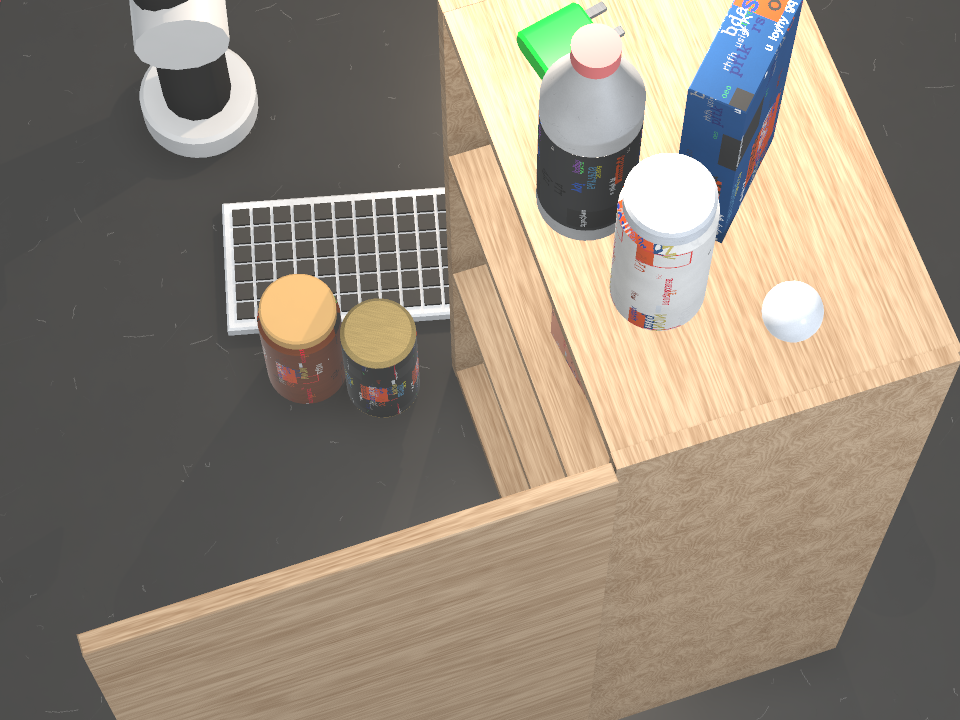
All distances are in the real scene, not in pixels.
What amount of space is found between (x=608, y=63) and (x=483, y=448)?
82.8cm

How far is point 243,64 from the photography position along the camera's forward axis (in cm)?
235.7

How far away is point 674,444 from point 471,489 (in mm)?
680

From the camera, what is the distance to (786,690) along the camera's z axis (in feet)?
7.060

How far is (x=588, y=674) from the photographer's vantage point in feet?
6.375

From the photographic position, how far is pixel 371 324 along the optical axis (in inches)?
84.87

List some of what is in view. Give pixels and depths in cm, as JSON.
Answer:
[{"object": "bottle", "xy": [588, 134], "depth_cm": 148.9}, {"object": "jar", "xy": [301, 338], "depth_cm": 213.6}]

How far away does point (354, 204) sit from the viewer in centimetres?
232.2

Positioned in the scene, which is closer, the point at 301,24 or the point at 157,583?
the point at 157,583

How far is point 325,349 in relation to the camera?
2160mm

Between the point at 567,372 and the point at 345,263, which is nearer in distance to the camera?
the point at 567,372

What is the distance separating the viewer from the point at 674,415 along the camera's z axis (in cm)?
156.9

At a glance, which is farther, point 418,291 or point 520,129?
point 418,291

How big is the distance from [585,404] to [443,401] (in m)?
0.476

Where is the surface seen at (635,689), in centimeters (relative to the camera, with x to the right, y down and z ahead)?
(12.9, 27.3, 206.8)

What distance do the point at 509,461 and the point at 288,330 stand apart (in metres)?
0.238

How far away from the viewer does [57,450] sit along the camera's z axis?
2242 millimetres

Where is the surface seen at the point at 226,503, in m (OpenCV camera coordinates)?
(-0.225, 0.128, 2.222)
